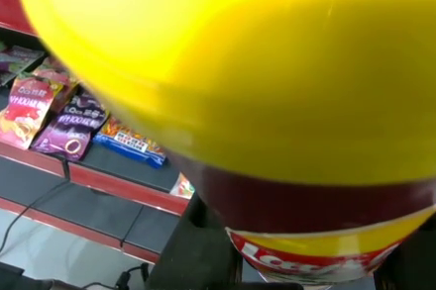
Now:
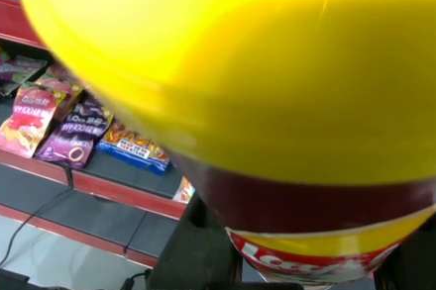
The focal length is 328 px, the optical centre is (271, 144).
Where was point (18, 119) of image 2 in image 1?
[14, 110]
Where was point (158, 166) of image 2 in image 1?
[155, 160]
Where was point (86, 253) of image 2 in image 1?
[83, 246]
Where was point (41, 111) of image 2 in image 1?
[37, 102]
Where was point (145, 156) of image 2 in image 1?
[142, 150]
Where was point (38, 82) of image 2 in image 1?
[34, 73]
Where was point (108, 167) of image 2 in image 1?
[105, 160]
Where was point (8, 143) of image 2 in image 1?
[4, 133]
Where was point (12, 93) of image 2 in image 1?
[8, 83]
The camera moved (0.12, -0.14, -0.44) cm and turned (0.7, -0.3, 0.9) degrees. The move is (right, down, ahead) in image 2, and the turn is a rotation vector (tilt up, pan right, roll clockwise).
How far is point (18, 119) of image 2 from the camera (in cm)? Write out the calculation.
In image 1: (14, 110)
Lens distortion: small
Without the rotation = (14, 110) rotated by (-0.7, 0.3, -0.9) degrees = (17, 118)
Shift in x = 17 - 18 = -1 px, too small to triangulate
Depth by eye ≈ 72.4 cm
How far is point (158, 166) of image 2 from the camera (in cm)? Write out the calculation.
In image 1: (155, 160)
Lens distortion: small
Without the rotation = (155, 160) rotated by (-0.7, 0.3, -0.9) degrees = (157, 166)
Shift in x = 157 - 158 = -1 px, too small to triangulate
Depth by eye ≈ 65.9 cm
